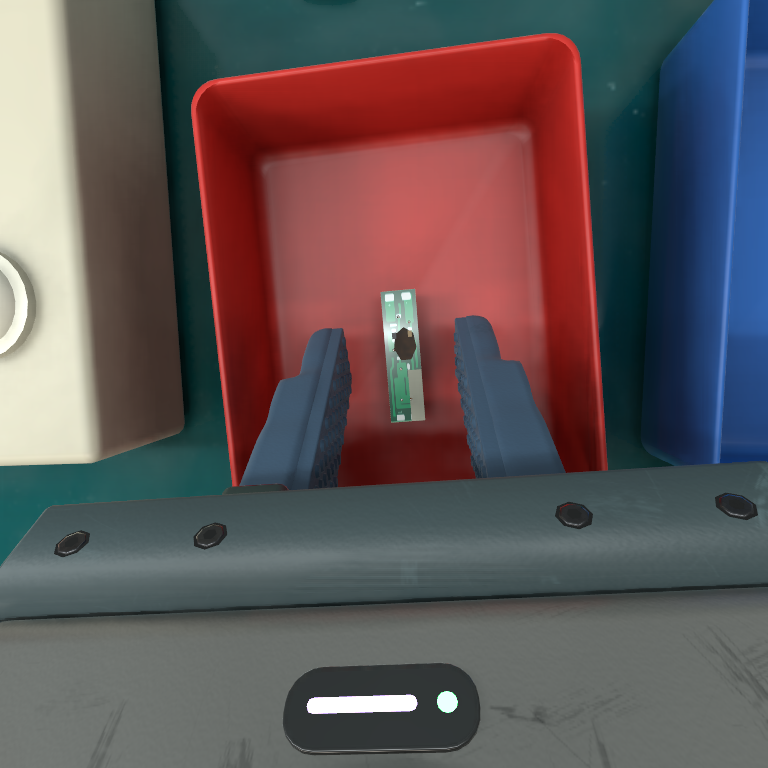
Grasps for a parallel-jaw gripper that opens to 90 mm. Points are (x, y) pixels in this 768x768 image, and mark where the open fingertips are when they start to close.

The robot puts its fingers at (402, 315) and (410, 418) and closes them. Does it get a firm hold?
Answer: No

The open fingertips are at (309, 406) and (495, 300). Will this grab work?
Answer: No

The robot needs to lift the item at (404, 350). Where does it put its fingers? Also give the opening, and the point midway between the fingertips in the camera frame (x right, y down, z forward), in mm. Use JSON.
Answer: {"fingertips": [[358, 356], [452, 353]], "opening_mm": 34, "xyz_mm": [8, -10, 186]}

